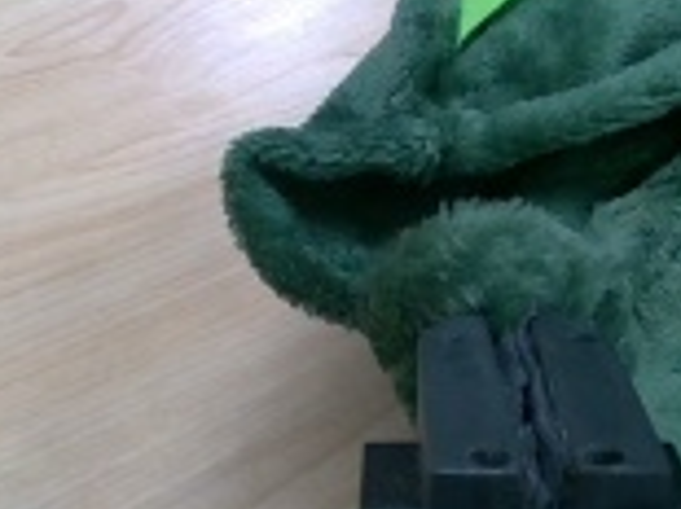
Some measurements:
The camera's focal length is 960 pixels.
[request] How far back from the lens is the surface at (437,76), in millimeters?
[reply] approximately 163 millimetres
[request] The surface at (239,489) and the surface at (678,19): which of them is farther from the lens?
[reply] the surface at (239,489)
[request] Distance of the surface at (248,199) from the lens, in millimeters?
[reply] approximately 154 millimetres
